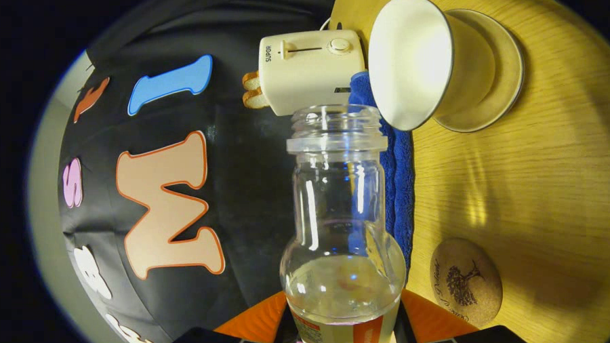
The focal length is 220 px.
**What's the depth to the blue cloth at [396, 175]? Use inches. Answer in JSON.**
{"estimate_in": 8.1}

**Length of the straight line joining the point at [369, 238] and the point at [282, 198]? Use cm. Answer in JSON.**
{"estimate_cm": 40.6}

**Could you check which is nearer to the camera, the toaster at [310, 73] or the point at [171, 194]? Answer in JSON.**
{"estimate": "toaster at [310, 73]"}

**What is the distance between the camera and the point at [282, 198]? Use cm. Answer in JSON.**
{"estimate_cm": 47.7}

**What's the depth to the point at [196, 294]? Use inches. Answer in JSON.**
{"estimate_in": 17.1}

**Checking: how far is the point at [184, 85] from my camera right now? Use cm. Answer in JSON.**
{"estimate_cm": 47.9}

